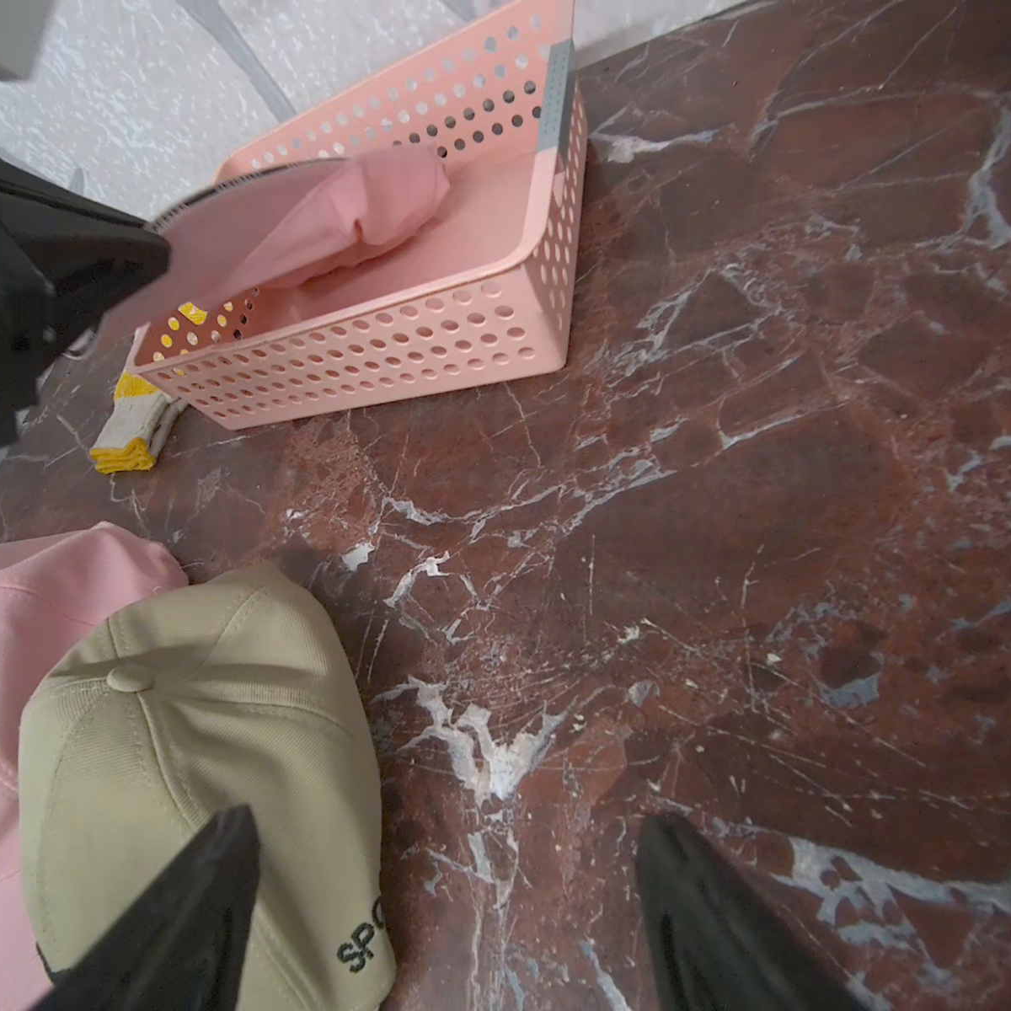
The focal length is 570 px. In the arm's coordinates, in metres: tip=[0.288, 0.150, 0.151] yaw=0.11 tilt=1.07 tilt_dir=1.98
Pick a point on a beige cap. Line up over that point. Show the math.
Beige cap: at (195, 745)
Going straight down, the gripper lands at: (636, 854)
Offset right in the picture ~ -0.133 m
Offset up in the picture ~ 0.030 m
Picture right, in the arm's axes = (cos(yaw), sin(yaw)) = (cos(0.11), sin(0.11)) = (0.994, 0.110)
Picture up, in the arm's axes = (-sin(yaw), cos(yaw)) = (-0.110, 0.994)
Move = offset right * picture right + offset up * picture up = -0.133 * (0.994, 0.110) + 0.030 * (-0.110, 0.994) = (-0.136, 0.015) m
New position = tip + move = (0.288, 0.150) + (-0.136, 0.015) = (0.152, 0.165) m
Distance to move = sqrt((-0.136)**2 + 0.015**2) = 0.137 m
Lined up to begin with (within 0.02 m)? 0.137 >= 0.02, so no
